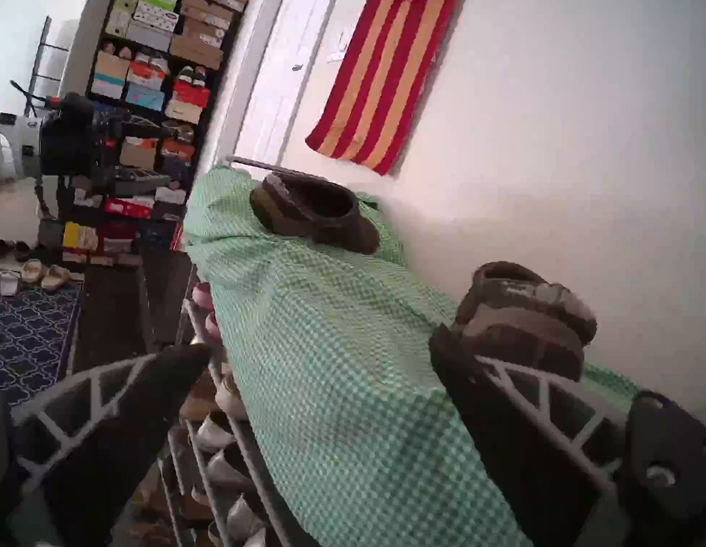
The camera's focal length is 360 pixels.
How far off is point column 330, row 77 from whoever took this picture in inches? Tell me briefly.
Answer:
The camera is 38.9 inches from point column 330, row 77.
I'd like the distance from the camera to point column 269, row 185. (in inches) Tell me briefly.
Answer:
Roughly 16.7 inches.
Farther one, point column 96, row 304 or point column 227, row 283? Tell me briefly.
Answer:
The farther one is point column 96, row 304.
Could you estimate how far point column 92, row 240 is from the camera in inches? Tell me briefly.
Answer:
76.4 inches, roughly.
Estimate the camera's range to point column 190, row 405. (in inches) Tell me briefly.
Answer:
I'd estimate 26.0 inches.
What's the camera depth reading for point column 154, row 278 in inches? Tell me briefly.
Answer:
Roughly 62.1 inches from the viewpoint.
